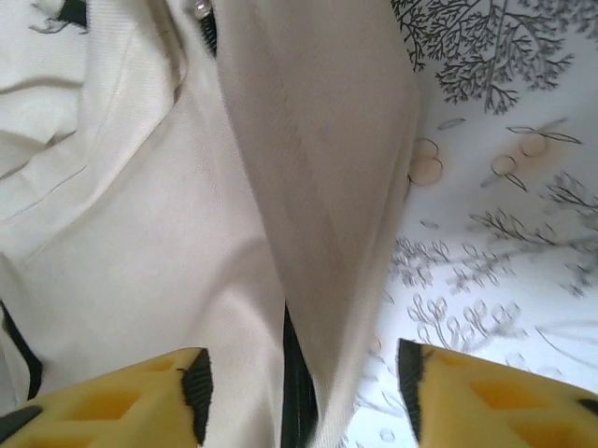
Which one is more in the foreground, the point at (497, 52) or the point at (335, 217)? point at (497, 52)
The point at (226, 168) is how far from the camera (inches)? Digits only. 6.1
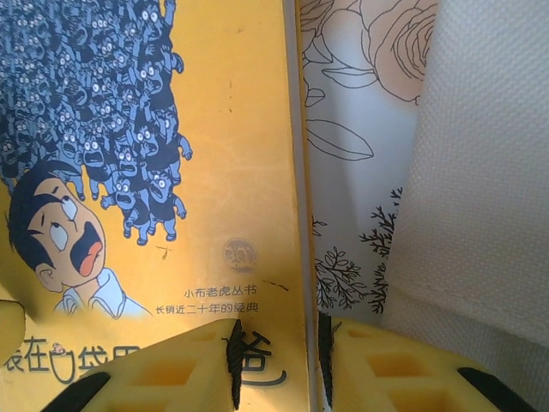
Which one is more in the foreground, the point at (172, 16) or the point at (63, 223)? point at (172, 16)
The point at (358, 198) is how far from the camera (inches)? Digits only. 3.6
